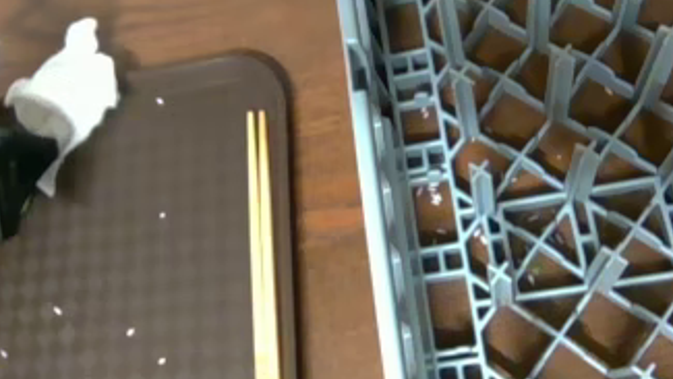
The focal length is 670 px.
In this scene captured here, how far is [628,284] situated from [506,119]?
0.402ft

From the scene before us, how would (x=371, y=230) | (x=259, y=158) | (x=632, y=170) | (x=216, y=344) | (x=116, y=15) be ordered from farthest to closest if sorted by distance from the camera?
(x=116, y=15) > (x=259, y=158) > (x=216, y=344) > (x=632, y=170) > (x=371, y=230)

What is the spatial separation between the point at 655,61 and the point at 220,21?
0.31 m

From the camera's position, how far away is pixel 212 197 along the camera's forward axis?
465mm

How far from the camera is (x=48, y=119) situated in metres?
0.50

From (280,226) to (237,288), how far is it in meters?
0.05

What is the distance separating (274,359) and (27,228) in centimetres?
21.8

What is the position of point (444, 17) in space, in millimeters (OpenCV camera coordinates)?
(62, -99, 385)

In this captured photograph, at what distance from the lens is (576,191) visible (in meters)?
0.38

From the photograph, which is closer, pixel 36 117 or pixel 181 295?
pixel 181 295

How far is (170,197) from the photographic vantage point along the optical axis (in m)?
0.47

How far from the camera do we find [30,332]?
1.541 feet

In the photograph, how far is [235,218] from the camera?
0.46m

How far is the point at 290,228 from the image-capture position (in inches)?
17.56

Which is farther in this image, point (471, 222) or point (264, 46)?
point (264, 46)

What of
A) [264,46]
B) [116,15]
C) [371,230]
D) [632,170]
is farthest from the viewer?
[116,15]

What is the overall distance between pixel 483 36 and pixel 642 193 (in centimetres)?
14.3

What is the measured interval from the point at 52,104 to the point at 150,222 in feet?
0.40

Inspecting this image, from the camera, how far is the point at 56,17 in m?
0.56

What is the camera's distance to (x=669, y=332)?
0.36 metres

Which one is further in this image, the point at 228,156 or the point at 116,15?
the point at 116,15

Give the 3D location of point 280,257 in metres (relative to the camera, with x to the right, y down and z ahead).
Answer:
(-0.036, 0.044, 0.438)

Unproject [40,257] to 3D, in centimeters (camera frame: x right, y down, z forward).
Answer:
(-21.5, 4.9, 48.6)
